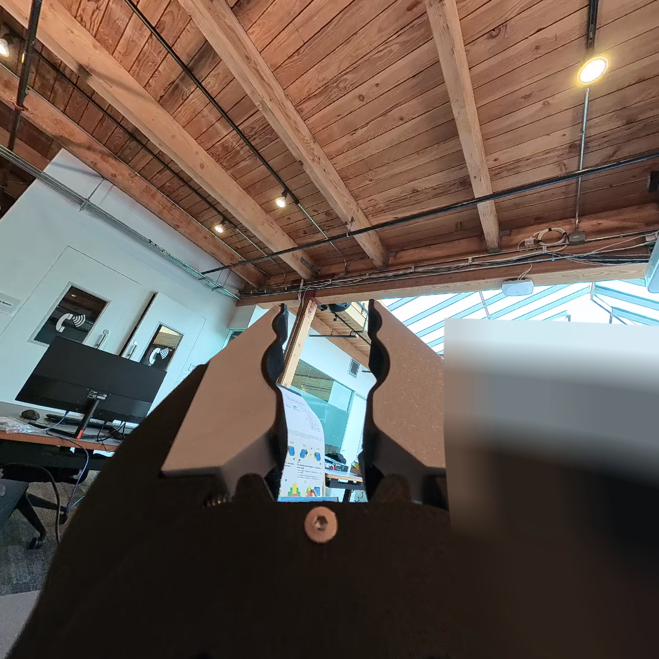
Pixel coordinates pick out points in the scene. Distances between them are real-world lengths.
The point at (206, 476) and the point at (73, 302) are 4.86 metres apart.
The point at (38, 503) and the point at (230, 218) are 3.45 metres apart.
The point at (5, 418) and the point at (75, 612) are 1.91 metres apart.
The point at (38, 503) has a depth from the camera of 1.92 metres.
